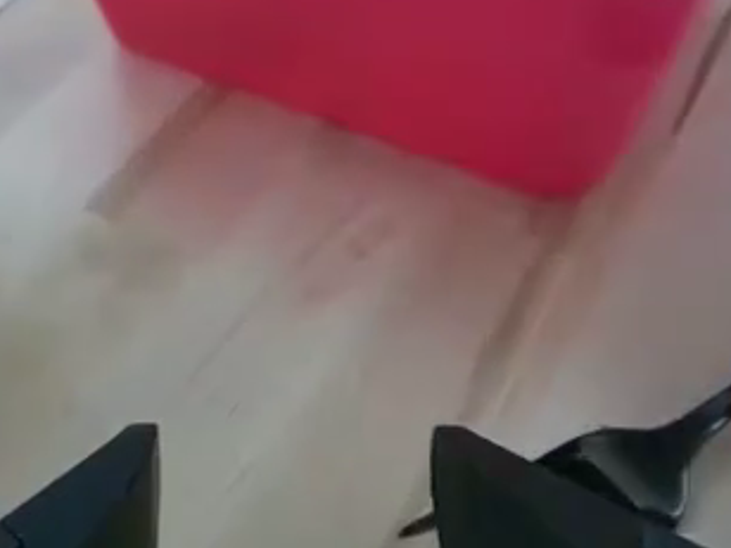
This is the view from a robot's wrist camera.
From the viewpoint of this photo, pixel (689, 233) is 21.0 centimeters away.
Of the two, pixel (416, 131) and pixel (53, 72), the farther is pixel (53, 72).
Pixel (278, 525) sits 16.0 centimeters from the camera.
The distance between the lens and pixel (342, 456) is 17.0 centimeters.
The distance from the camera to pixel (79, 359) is 18.3 centimeters.
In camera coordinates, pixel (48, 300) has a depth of 19.5 centimeters.
